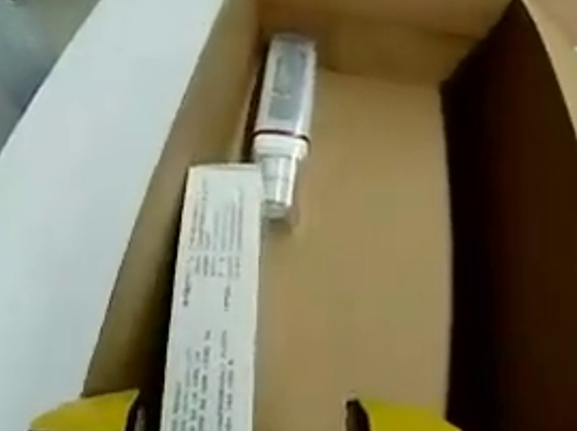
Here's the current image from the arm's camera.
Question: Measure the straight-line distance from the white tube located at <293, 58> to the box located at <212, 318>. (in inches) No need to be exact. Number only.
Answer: 7

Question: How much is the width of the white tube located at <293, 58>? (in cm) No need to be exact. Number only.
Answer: 3

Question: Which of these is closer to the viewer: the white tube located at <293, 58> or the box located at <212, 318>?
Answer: box

